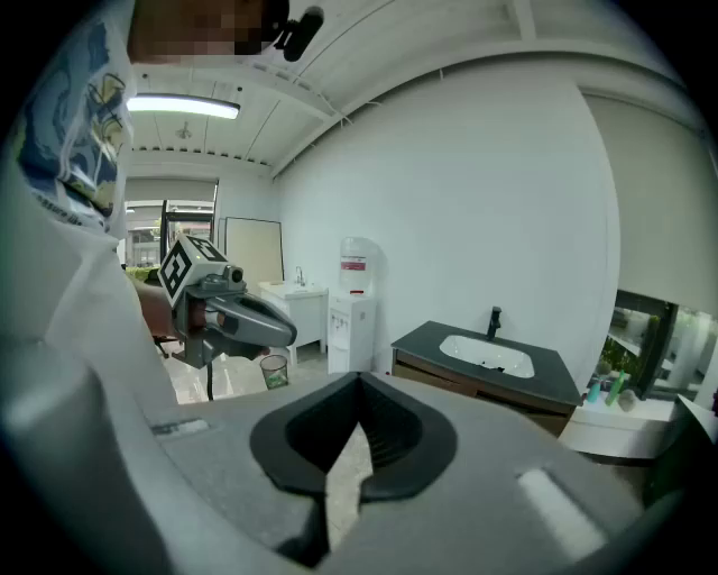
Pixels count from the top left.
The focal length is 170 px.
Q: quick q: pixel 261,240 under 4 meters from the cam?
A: yes
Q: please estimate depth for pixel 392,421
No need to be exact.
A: approximately 7 centimeters
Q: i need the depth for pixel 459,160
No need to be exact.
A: approximately 80 centimeters
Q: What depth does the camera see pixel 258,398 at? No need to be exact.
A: approximately 6 centimeters
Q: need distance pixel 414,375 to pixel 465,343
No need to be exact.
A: approximately 37 centimeters
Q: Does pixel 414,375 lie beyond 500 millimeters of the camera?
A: yes
